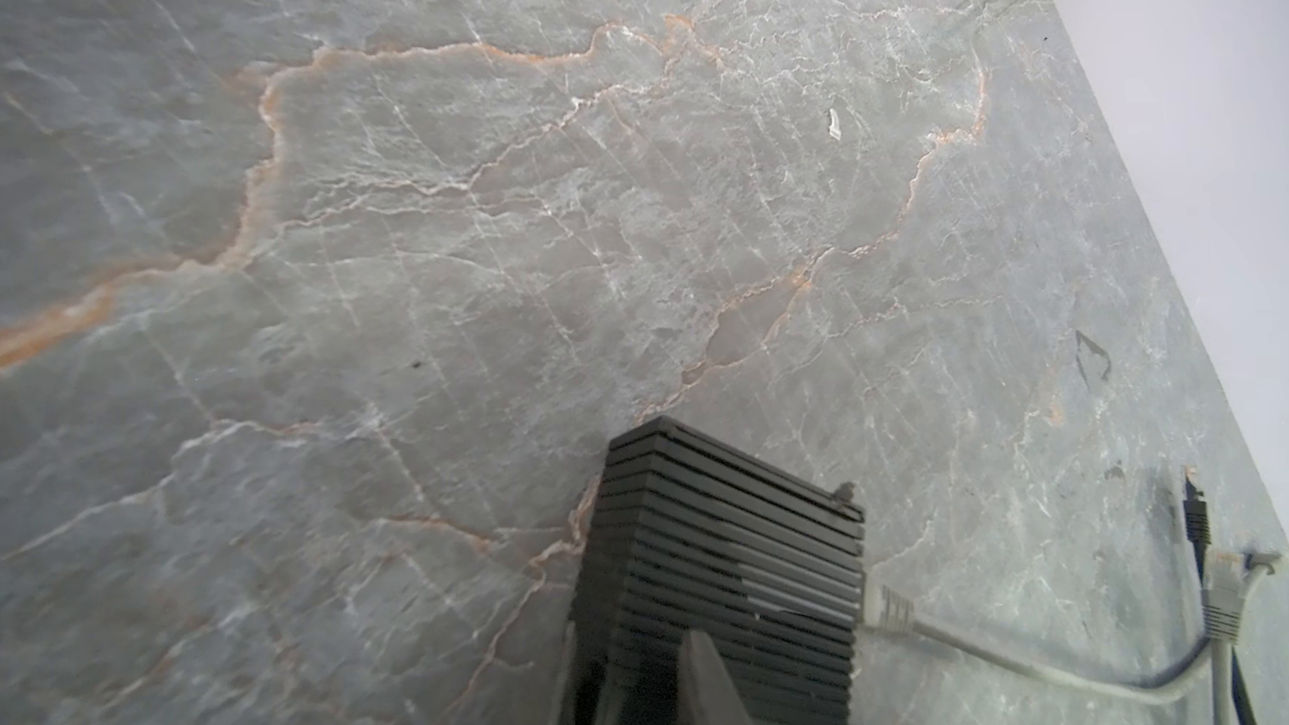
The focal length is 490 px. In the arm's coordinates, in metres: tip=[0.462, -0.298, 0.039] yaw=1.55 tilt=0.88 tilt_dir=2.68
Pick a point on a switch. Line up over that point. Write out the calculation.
Switch: pixel (727, 548)
Spot straight below the gripper: (614, 670)
Error right in the image ≈ 0.026 m
Error up in the image ≈ 0.022 m
Image right, in the arm's axes = (cos(yaw), sin(yaw)) = (cos(1.55), sin(1.55)) = (0.021, 1.000)
Image up, in the arm's axes = (-sin(yaw), cos(yaw)) = (-1.000, 0.021)
Move = error right × image right + error up × image up = 0.026 × (0.021, 1.000) + 0.022 × (-1.000, 0.021) = (-0.021, 0.026) m
New position = tip + move = (0.462, -0.298) + (-0.021, 0.026) = (0.441, -0.272) m
Length of the move = √((-0.021)² + 0.026²) = 0.033 m
Lined up to begin with (within 0.02 m)? 0.033 ≥ 0.02, so no
